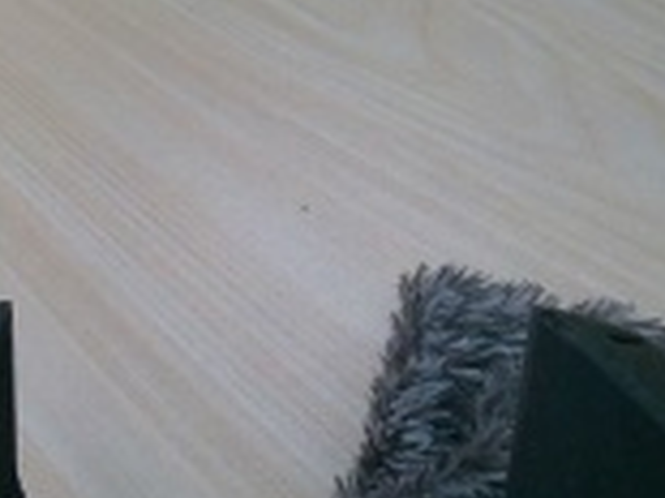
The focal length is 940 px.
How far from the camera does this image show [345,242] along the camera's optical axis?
0.191 m

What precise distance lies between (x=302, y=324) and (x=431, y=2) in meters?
0.108

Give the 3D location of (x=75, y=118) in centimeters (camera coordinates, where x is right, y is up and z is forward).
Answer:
(-6.1, 3.1, 21.7)

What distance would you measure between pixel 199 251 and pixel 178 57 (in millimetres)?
66

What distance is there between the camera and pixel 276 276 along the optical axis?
7.26 inches

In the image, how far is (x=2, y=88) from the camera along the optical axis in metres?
0.225

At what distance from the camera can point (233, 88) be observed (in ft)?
0.735

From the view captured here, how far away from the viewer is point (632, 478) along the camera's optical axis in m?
0.082

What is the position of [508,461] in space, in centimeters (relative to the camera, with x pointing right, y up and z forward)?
(2.1, -2.6, 11.8)

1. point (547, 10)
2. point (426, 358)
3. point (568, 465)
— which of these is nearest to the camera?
point (568, 465)

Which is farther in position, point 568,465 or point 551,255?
point 551,255

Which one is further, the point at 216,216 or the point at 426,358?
the point at 216,216

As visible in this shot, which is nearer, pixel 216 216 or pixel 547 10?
pixel 216 216

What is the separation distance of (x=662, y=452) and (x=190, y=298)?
11.6 cm

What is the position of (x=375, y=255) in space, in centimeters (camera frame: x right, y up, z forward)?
(0.8, -0.1, 18.9)

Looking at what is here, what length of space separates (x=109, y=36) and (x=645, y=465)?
0.193 metres

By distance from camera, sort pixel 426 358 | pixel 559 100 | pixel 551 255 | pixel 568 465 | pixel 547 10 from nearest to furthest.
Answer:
pixel 568 465
pixel 426 358
pixel 551 255
pixel 559 100
pixel 547 10

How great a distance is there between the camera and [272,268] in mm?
186

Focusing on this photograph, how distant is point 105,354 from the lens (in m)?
0.171

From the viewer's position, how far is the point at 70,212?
19.6cm

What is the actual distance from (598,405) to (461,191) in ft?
0.383

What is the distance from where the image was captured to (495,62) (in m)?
0.230

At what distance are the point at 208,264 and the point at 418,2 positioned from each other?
100 mm
